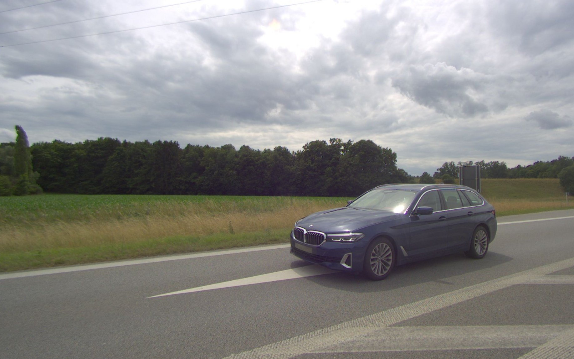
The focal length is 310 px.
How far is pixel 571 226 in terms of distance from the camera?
10.8 meters

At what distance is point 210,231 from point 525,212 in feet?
54.8

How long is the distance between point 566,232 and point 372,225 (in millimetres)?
8085

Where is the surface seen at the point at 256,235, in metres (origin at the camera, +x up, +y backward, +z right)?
(-1.42, -8.15, -0.81)

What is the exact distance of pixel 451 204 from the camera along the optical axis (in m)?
5.89

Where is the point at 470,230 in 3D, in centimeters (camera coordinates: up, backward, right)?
(-100, -627, 378)

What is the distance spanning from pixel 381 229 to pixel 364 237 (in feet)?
1.07

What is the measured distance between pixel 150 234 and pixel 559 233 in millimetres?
12597

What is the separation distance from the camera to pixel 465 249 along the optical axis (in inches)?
265

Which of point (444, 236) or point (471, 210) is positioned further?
point (471, 210)

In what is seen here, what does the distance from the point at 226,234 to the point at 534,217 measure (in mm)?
14032

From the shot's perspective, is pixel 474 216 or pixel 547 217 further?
pixel 547 217

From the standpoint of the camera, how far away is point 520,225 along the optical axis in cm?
1104

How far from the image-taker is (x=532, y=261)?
5.76 m

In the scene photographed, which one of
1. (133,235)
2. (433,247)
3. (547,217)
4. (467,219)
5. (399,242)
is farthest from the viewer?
(547,217)

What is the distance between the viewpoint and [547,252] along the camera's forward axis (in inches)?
263

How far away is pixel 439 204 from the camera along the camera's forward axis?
6.83m

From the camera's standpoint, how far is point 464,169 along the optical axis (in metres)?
18.7

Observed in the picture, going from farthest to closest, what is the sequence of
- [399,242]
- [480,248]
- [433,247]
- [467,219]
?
1. [480,248]
2. [467,219]
3. [433,247]
4. [399,242]

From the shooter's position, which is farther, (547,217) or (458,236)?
(547,217)

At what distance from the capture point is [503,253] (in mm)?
6447

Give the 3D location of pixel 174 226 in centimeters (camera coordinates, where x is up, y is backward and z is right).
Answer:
(-148, -1012, -366)

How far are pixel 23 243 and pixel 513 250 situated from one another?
12878mm
